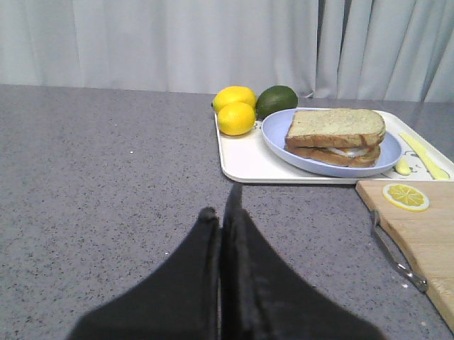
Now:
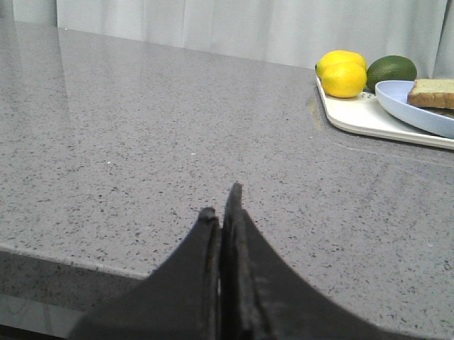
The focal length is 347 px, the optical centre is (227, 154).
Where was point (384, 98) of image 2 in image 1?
[266, 140]
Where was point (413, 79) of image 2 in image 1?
[295, 107]
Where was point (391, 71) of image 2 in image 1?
[275, 103]
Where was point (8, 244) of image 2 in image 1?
out of view
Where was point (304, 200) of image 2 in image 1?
hidden
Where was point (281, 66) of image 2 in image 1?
[184, 96]
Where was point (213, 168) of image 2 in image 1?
[118, 264]
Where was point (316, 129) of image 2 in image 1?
[212, 185]
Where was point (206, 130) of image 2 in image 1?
[110, 212]
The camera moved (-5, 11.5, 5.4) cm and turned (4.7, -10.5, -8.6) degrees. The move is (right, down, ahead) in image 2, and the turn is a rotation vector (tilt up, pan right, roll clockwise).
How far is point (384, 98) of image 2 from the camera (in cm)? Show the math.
In image 1: (266, 140)
Lens distortion: small
With the camera's turn undone = (266, 140) rotated by (-4.7, 10.5, 8.6) degrees = (332, 180)
Disparity in y = 180 − 98 = 82 px
Pixels from centre = 180 − 154 = 26 px
Depth = (focal length × move down − pixels from centre × move ahead) ÷ disparity = (347 × 11.5 − 26 × 5.4) ÷ 82 = (3990.5 − 140.4) ÷ 82 = 3850.1 ÷ 82 = 47.0 cm
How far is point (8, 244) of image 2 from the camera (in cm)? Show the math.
In image 1: out of view, so can't triangulate
Estimated depth ≈ 20.0 cm
